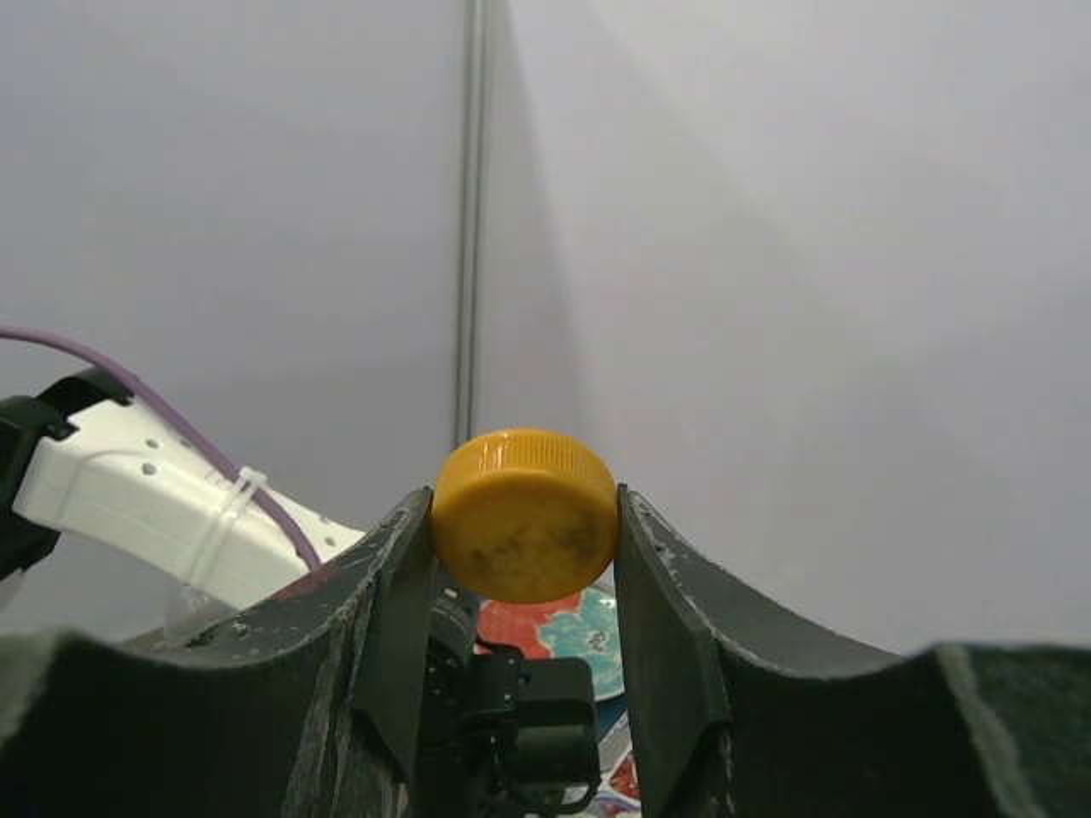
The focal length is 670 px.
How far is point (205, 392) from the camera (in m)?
0.83
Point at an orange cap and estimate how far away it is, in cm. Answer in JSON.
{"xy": [524, 506], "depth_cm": 13.0}
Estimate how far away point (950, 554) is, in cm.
65.3
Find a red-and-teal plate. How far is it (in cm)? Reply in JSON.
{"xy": [577, 626], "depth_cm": 83.3}
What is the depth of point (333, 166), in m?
0.86
